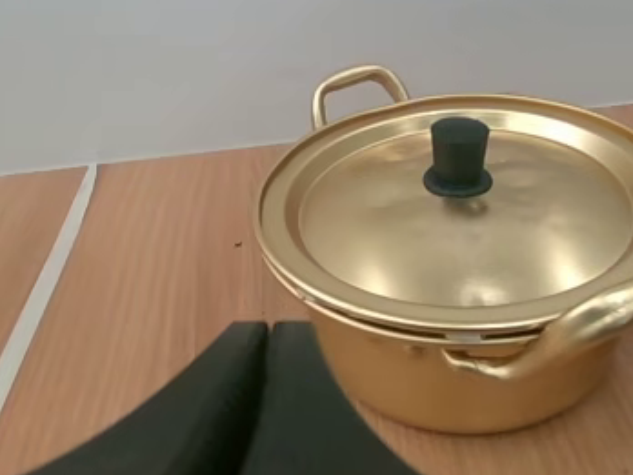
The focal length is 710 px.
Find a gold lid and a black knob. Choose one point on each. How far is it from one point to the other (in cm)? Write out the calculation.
Gold lid: pixel (582, 210), depth: about 27.0 cm
Black knob: pixel (457, 173), depth: about 27.6 cm
Offset in the image plane: about 4.9 cm
Depth offset = 27.6 - 27.0 = 0.6 cm
Straight-line distance = sqrt(offset in the image plane^2 + depth offset^2) = sqrt(4.9^2 + 0.6^2) = 4.9 cm
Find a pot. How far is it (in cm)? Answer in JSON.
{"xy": [470, 246], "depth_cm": 25.5}
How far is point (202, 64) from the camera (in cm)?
46.6
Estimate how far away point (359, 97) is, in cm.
48.7
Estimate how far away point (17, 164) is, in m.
0.494
